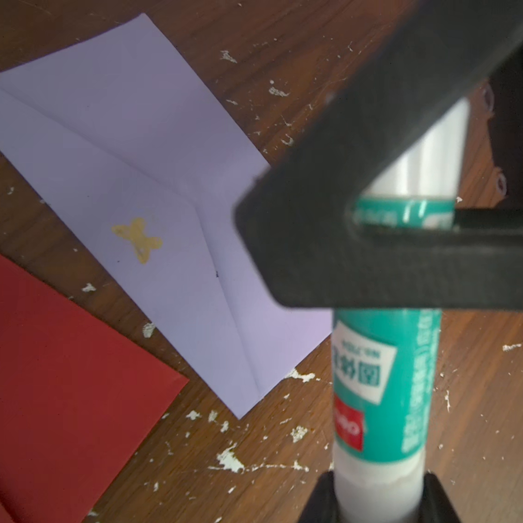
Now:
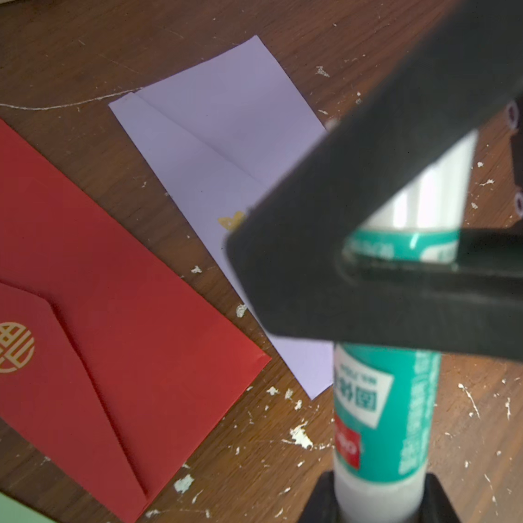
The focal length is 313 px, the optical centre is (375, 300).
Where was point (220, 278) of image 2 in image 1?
[119, 296]
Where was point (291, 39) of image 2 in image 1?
[190, 19]
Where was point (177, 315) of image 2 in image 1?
[67, 343]
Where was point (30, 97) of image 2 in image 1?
out of view
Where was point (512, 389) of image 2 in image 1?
[450, 381]
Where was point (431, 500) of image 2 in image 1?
on the gripper
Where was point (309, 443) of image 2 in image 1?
[240, 466]
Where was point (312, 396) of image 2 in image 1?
[239, 415]
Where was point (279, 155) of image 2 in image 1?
[184, 152]
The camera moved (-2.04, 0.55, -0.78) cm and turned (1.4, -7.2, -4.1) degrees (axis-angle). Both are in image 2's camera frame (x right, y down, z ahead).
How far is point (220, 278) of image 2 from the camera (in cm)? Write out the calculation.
In image 1: (119, 296)
Lens distortion: small
With the camera's turn undone = (119, 296) rotated by (-1.4, 7.2, 4.1) degrees = (179, 288)
Parallax in x = 179 − 220 = -41 px
Pixels from centre = 179 − 375 = -196 px
Depth = (focal length × move right − pixels from centre × move ahead) ÷ parallax = (313 × (-2.04) − (-196) × (-0.78)) ÷ (-41) = (-638.52 − 152.88) ÷ (-41) = -791.4 ÷ (-41) = 19.3 cm
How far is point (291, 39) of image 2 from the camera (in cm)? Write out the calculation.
In image 1: (190, 19)
Lens distortion: small, but non-square pixels can throw off triangulation
Depth by eye ≈ 23.1 cm
